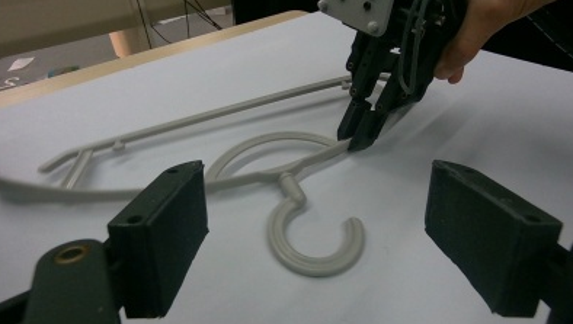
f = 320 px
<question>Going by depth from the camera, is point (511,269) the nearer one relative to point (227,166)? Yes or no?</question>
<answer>Yes.</answer>
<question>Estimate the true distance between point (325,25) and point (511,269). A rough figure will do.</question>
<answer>Around 541 mm.</answer>
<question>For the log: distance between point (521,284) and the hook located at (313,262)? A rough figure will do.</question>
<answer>Around 141 mm.</answer>
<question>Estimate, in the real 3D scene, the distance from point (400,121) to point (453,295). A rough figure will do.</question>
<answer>Around 185 mm.</answer>
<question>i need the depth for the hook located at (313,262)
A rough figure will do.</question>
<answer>Around 200 mm.</answer>
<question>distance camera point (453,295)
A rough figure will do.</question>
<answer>Around 186 mm.</answer>
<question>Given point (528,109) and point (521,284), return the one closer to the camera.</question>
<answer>Point (521,284).</answer>
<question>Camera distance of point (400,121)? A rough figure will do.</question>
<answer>Around 324 mm.</answer>
